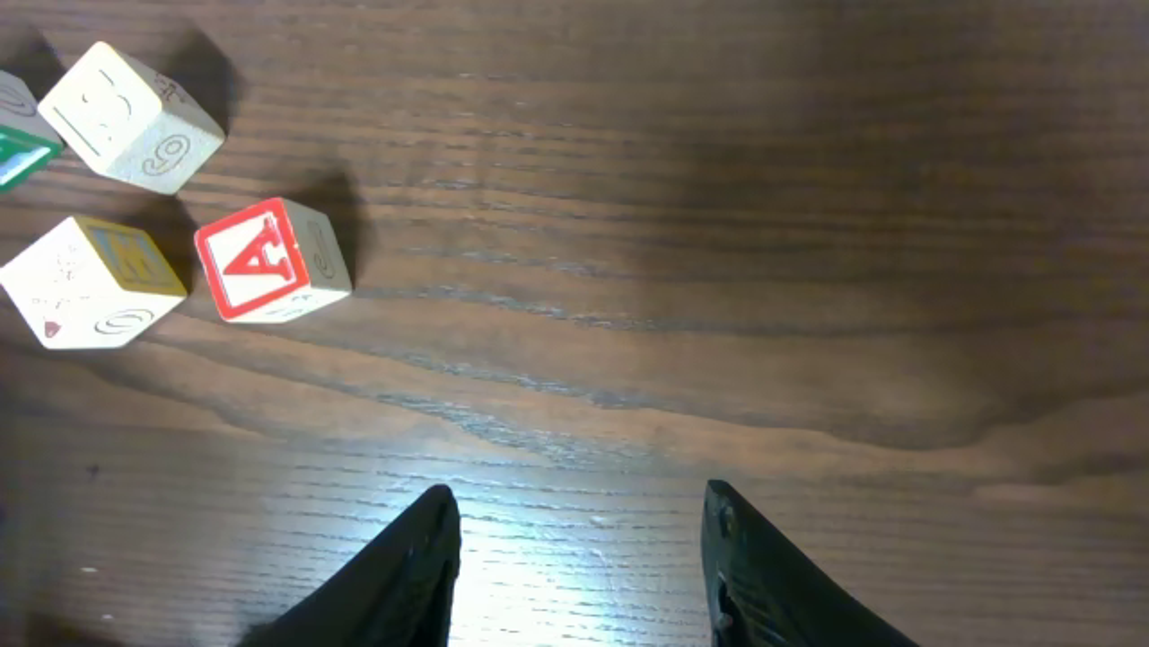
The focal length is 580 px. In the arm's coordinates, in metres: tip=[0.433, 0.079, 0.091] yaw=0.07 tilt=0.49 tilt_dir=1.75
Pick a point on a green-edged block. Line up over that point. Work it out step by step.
Green-edged block: pixel (29, 151)
Going straight down, the gripper lands at: (587, 444)
Offset right in the image ~ -0.194 m
Offset up in the image ~ 0.098 m
Image right, in the arm's axes = (cos(yaw), sin(yaw)) = (cos(0.07), sin(0.07)) = (0.998, 0.070)
Image up, in the arm's axes = (-sin(yaw), cos(yaw)) = (-0.070, 0.998)
Move = offset right * image right + offset up * image up = -0.194 * (0.998, 0.070) + 0.098 * (-0.070, 0.998) = (-0.200, 0.084) m
Target = tip + move = (0.433, 0.079) + (-0.200, 0.084) = (0.233, 0.163) m
Distance to move = sqrt((-0.200)**2 + 0.084**2) = 0.217 m
Lined up to begin with (within 0.02 m)? 0.217 >= 0.02, so no
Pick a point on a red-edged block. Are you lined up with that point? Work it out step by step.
Red-edged block: pixel (270, 250)
Going straight down, the gripper lands at: (587, 444)
Offset right in the image ~ -0.093 m
Offset up in the image ~ 0.060 m
Image right, in the arm's axes = (cos(yaw), sin(yaw)) = (cos(0.07), sin(0.07)) = (0.998, 0.070)
Image up, in the arm's axes = (-sin(yaw), cos(yaw)) = (-0.070, 0.998)
Move = offset right * image right + offset up * image up = -0.093 * (0.998, 0.070) + 0.060 * (-0.070, 0.998) = (-0.097, 0.053) m
Target = tip + move = (0.433, 0.079) + (-0.097, 0.053) = (0.336, 0.132) m
Distance to move = sqrt((-0.097)**2 + 0.053**2) = 0.111 m
Lined up (within 0.02 m)? 0.111 >= 0.02, so no
